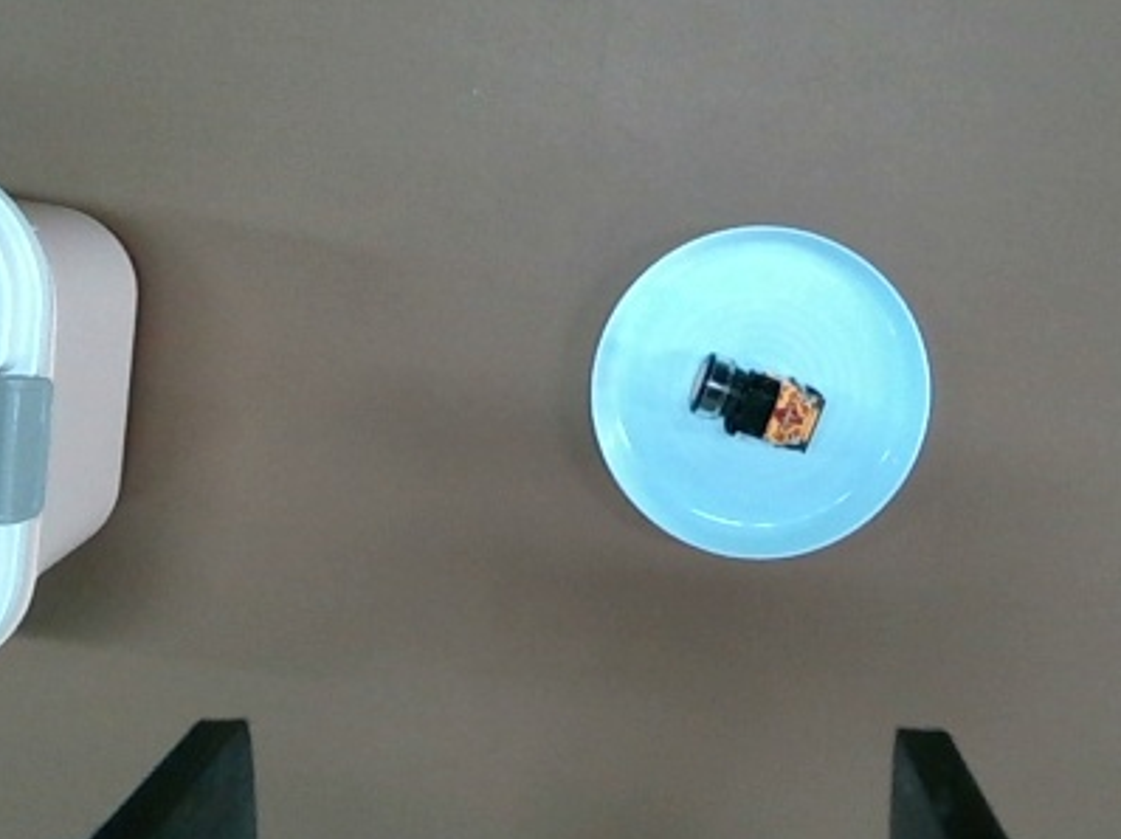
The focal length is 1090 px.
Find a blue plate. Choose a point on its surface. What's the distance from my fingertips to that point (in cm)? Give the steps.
Where the fingertips would meet: at (583, 755), depth ≈ 16.4 cm
Blue plate: at (781, 299), depth ≈ 60.6 cm
Ahead = object depth - fingertip depth = 60.6 - 16.4 = 44.2 cm
Right of the fingertips ≈ 8.1 cm
Down from the fingertips ≈ -9.3 cm
Total distance = √(ahead² + right² + down²) = √(44.2² + 8.1² + (-9.3)²) = 45.9 cm
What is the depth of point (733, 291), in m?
0.605
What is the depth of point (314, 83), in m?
0.598
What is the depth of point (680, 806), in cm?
65.2
